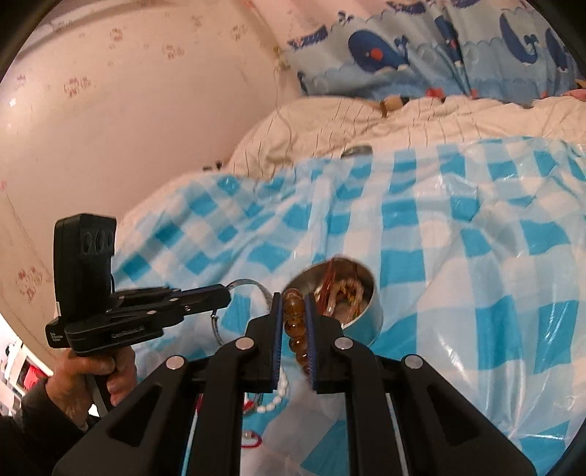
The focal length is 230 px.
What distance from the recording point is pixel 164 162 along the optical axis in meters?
0.77

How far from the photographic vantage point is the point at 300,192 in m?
0.50

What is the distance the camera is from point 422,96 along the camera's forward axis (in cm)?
66.6

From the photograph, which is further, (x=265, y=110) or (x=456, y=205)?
(x=265, y=110)

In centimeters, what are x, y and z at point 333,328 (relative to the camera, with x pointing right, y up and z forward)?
(1.7, -3.6, 9.1)

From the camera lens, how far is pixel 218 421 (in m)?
0.04

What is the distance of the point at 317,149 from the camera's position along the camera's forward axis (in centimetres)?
78.0

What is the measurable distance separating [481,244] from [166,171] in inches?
38.65

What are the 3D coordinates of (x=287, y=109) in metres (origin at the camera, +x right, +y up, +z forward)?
(-0.028, 0.601, 0.868)

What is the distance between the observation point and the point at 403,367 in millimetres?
62

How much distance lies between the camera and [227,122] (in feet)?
3.21

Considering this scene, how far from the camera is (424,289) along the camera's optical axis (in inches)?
7.41

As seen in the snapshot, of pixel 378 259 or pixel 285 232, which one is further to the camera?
pixel 285 232

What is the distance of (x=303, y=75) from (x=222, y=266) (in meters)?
0.97

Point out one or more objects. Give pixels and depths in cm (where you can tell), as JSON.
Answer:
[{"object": "bangle", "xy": [249, 284]}, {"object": "tin", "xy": [366, 315], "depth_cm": 17.3}, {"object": "brown bead bracelet", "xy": [294, 311]}]

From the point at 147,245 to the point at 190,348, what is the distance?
0.27m

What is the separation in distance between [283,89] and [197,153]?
583 millimetres

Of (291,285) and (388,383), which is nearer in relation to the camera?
(388,383)
